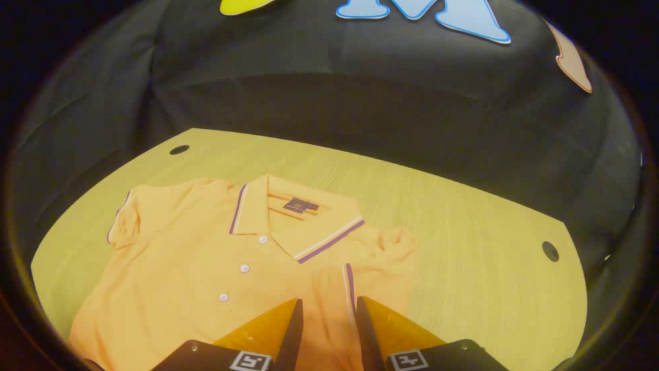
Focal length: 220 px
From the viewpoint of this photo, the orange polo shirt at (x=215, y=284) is 17.2 cm away.
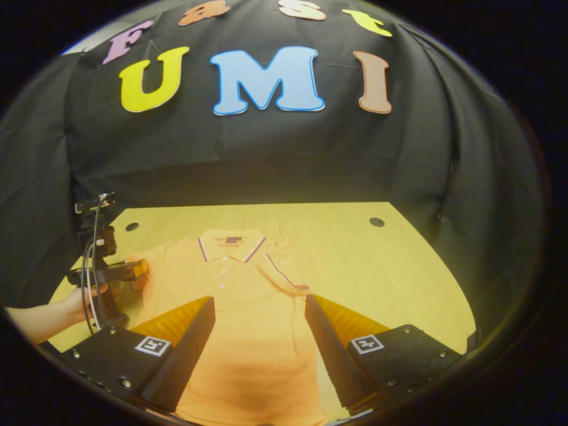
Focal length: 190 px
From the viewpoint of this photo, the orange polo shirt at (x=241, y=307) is 31.7 cm away.
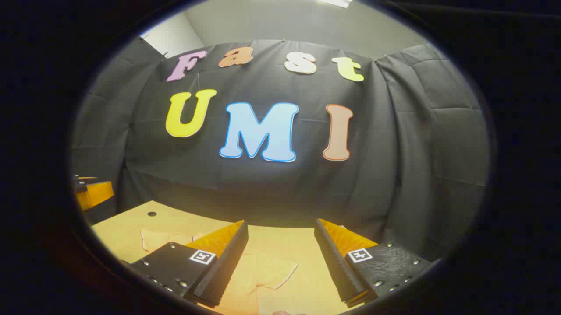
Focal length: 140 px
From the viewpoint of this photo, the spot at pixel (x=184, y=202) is 58.1 cm away.
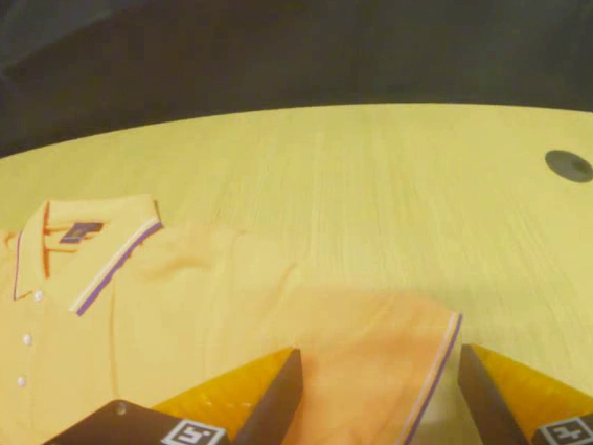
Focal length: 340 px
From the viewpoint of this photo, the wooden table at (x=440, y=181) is 24.3 cm away.
